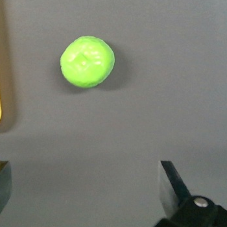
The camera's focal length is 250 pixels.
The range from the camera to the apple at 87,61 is 12.6 inches.
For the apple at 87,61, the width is 2.8 inches.
